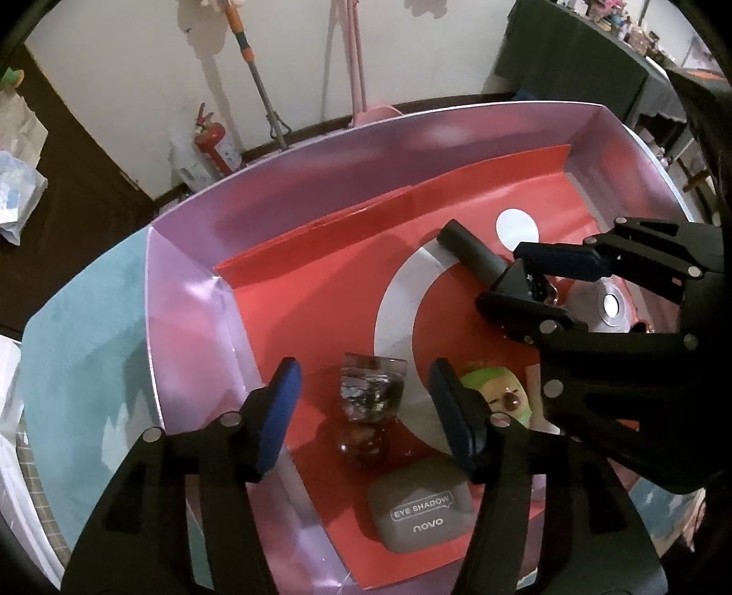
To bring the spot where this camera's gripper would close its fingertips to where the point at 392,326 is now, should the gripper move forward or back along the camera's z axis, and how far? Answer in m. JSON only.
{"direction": "forward", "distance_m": 0.019}

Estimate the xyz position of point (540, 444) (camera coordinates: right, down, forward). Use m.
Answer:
(0.051, 0.044, 0.061)

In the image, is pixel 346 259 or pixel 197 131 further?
pixel 197 131

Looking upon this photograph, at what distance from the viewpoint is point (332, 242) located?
155mm

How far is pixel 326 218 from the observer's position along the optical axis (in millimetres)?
141

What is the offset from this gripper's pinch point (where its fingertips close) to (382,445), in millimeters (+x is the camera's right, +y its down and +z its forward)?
(9, 35, -15)

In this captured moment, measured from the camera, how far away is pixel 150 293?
9.2cm

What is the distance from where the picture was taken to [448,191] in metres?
0.156

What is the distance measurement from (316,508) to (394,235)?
16.3 centimetres

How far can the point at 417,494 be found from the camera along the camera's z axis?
10.4 cm

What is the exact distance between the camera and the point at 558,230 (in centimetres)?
16.0

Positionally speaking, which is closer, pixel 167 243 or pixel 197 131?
pixel 167 243

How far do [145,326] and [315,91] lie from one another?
1.135m

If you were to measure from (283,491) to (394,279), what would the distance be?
0.439ft

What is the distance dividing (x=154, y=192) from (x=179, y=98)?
50.6 centimetres

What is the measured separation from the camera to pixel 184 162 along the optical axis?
0.893 m

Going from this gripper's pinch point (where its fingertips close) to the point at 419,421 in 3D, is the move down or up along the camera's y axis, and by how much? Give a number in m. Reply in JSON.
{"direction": "down", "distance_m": 0.033}

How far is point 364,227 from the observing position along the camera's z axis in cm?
15.4

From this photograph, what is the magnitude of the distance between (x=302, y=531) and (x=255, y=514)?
0.038 meters

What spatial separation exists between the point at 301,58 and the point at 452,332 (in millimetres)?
1101

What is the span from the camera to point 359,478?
12.5 centimetres

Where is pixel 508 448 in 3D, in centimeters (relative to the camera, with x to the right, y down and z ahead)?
(3.9, 4.2, 6.1)

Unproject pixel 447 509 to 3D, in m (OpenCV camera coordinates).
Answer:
(0.039, 0.102, 0.100)

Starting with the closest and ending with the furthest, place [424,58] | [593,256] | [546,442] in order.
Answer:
[546,442], [593,256], [424,58]

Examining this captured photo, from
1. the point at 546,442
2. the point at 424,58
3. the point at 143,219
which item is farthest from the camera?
the point at 143,219

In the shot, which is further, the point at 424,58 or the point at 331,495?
the point at 424,58

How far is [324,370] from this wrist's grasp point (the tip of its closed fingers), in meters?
0.026
